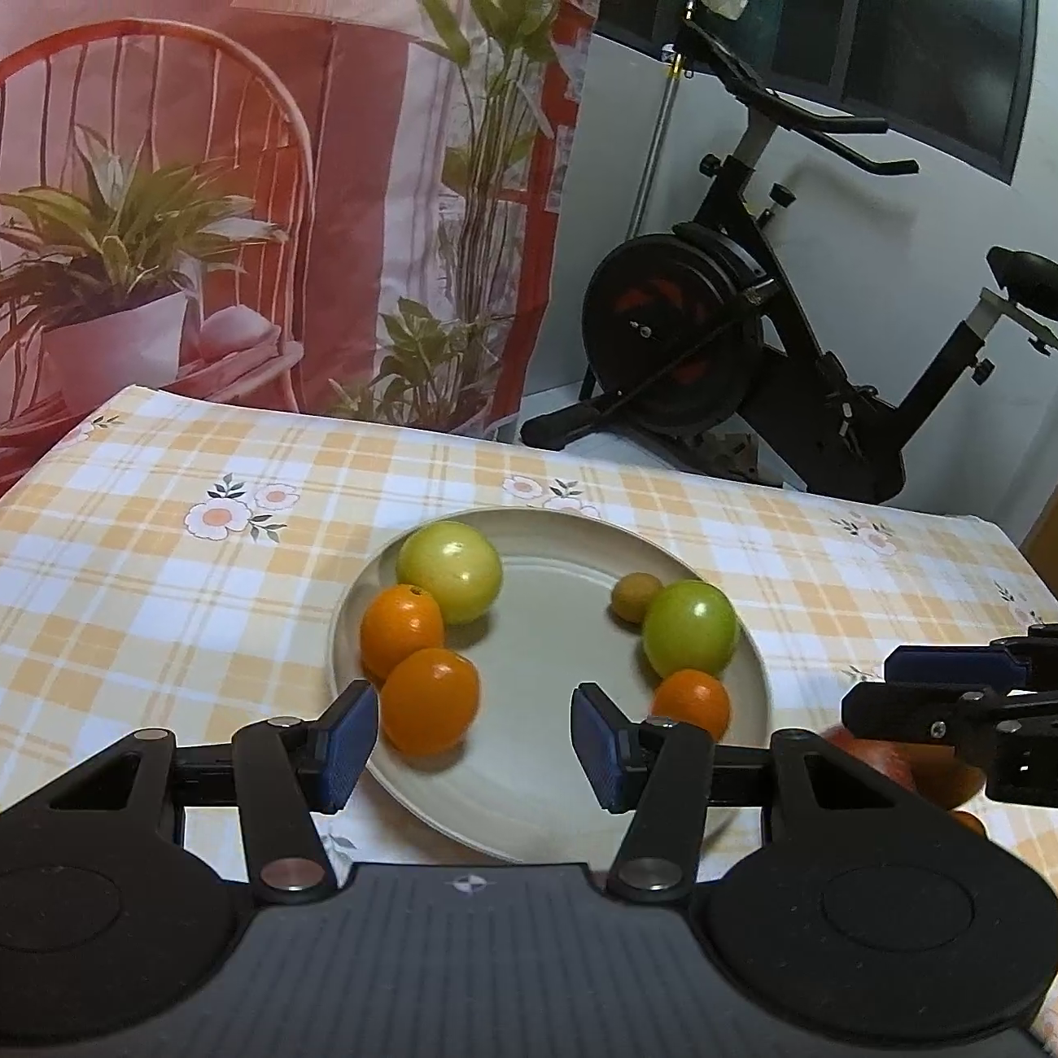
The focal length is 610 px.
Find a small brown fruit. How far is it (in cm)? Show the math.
Pixel: (636, 596)
Opposite edges: (618, 619), (647, 573)
Size in pixels = √((647 - 618)² + (619 - 573)²) = 54 px
Real size ≈ 2.8 cm
Distance from the camera = focal length · real size / size in pixels = 610 · 2.8 / 54 = 31.6 cm
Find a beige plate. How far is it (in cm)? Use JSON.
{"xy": [550, 805], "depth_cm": 22.2}
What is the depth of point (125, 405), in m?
0.42
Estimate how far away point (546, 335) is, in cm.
148.8
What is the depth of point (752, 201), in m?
1.03
